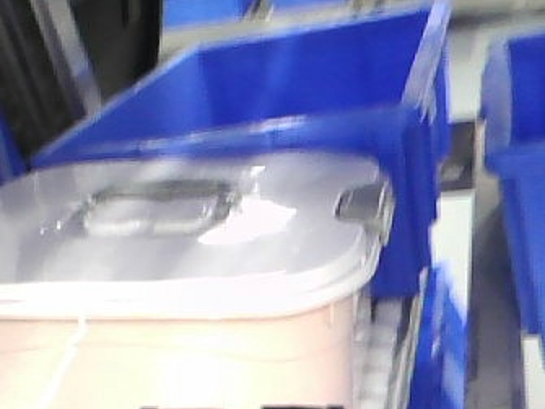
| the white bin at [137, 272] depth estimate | 0.467 metres |
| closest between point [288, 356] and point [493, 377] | point [288, 356] |
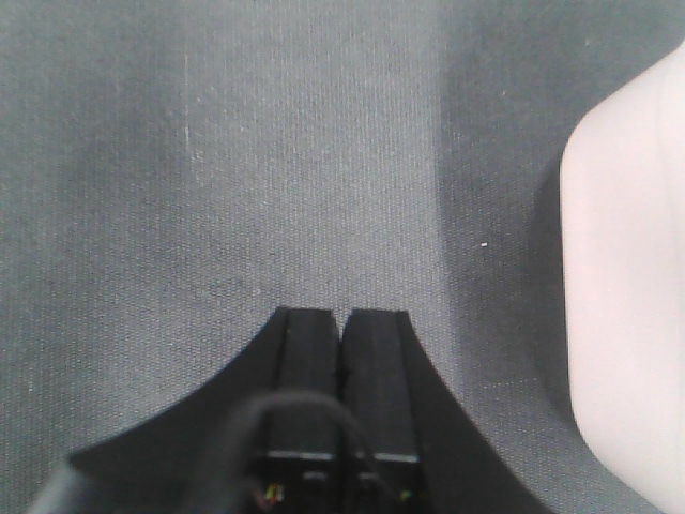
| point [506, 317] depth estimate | 0.269 metres |
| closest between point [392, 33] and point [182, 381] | point [182, 381] |
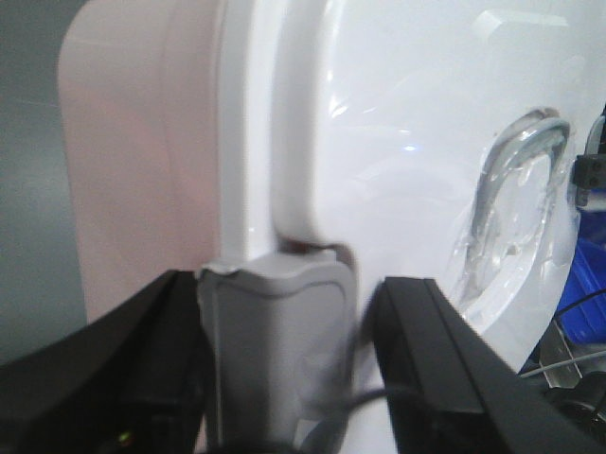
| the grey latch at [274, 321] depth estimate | 0.085 metres |
